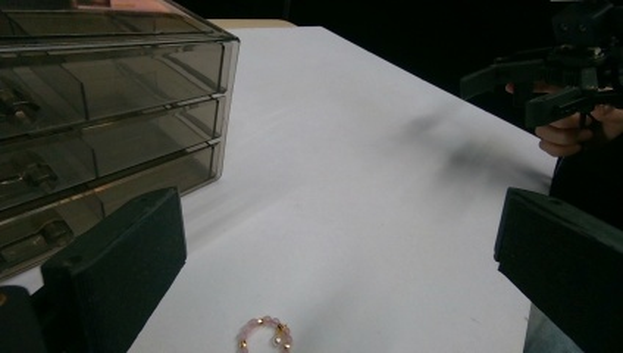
> Can you tell how far pixel column 218, row 112 is from the camera, in cm?
Close to 19.8 centimeters.
> Tell me how far into the scene pixel column 520, row 303 sits, measured from the camera. I need it in cm.
Looks like 23.1 centimeters.
> Give the 3D distance separating pixel column 520, row 303 and pixel column 337, row 116. I need it in cm.
I'd say 24.8 centimeters.
> In terms of distance from the camera, does pixel column 297, row 56 exceed pixel column 337, row 116?
yes
